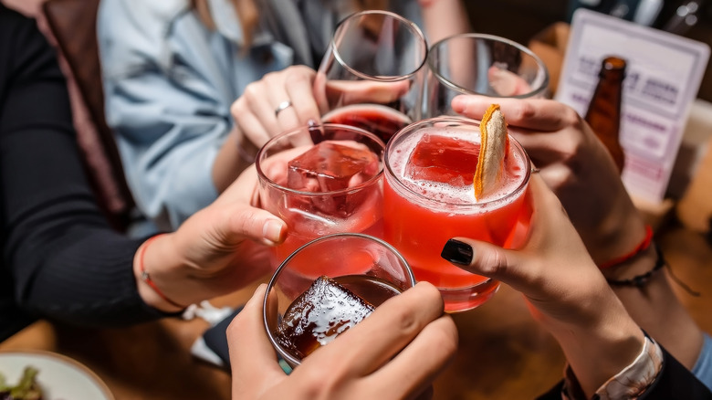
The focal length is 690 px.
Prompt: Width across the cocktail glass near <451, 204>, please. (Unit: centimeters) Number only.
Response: 8

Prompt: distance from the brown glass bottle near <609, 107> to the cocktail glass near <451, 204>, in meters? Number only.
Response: 0.33

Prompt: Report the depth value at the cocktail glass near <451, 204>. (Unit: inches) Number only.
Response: 15

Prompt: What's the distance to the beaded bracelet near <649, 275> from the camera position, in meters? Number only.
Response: 0.54

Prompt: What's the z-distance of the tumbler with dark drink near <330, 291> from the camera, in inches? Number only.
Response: 14

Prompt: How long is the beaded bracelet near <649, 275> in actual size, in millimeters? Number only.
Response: 74

